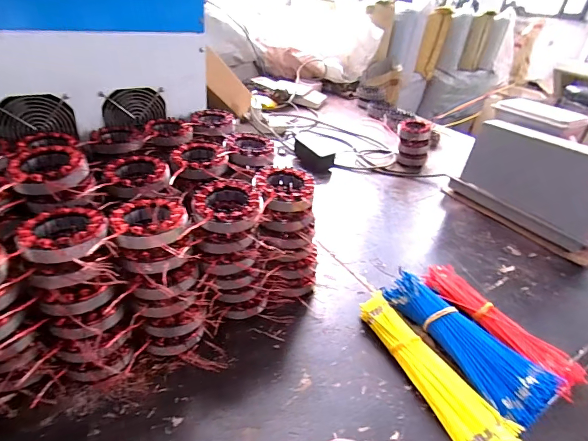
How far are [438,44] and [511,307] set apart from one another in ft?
6.176

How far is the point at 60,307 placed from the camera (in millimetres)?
389

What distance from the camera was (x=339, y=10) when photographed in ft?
6.201

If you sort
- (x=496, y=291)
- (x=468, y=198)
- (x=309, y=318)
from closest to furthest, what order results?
(x=309, y=318)
(x=496, y=291)
(x=468, y=198)

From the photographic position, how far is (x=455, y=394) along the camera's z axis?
1.480ft

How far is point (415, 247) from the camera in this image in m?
0.773

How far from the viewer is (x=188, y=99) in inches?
28.62

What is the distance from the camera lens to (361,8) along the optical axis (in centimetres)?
183.1

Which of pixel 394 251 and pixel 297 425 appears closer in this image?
pixel 297 425

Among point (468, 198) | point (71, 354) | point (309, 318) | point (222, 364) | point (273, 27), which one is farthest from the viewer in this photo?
point (273, 27)

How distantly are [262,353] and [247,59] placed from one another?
4.552 ft

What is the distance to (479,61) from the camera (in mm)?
2401

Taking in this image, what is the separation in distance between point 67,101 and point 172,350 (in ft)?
1.460

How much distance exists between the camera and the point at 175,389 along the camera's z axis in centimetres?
44.7

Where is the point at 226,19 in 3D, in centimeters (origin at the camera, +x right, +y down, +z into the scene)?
(-27.4, -81.2, 149.1)

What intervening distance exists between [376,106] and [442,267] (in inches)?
37.23

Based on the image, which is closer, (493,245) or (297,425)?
(297,425)

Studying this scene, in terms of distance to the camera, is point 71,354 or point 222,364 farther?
point 222,364

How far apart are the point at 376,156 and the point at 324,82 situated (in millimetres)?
664

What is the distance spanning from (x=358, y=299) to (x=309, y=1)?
198.5 cm

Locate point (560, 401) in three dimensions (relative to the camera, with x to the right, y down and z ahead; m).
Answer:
(0.759, 0.519, 1.088)

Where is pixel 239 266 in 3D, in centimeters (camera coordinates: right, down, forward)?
(-7.2, 6.1, 48.4)

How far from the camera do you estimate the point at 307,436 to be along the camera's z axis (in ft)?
1.370
